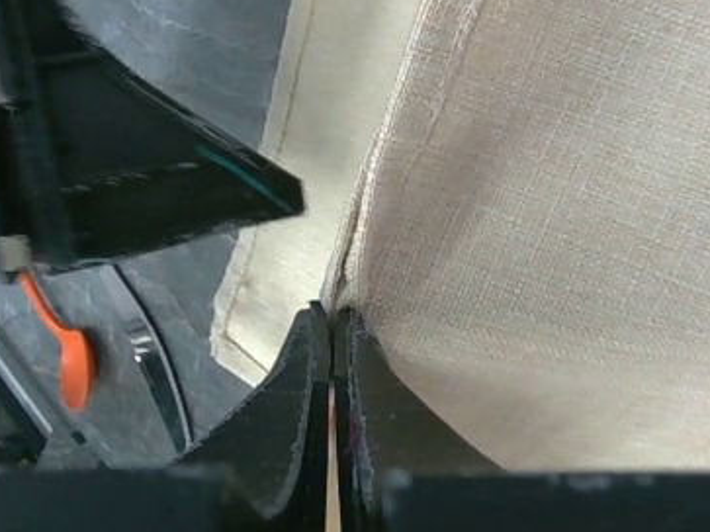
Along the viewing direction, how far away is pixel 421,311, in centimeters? Estimated at 16.4 cm.
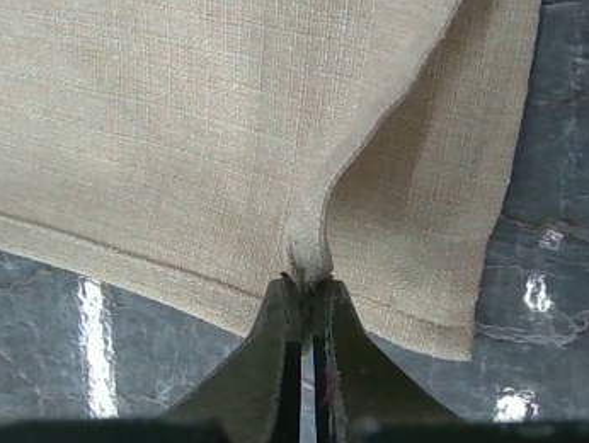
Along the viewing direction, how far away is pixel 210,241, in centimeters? Estimated at 18.6 cm.
